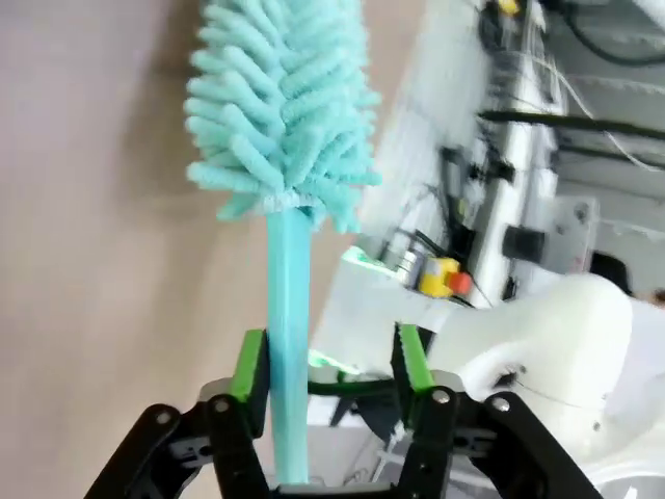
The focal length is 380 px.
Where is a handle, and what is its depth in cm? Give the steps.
Pixel: (288, 333)
Endpoints: (269, 346), (307, 346)
Size in the image = 307 - 269 = 38 px
Actual size ≈ 1.5 cm
Depth = focal length × actual size / size in the image = 380 × 1.5 / 38 = 15.0 cm
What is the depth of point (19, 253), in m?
0.14
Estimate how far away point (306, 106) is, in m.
0.14
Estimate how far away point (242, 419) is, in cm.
9.4
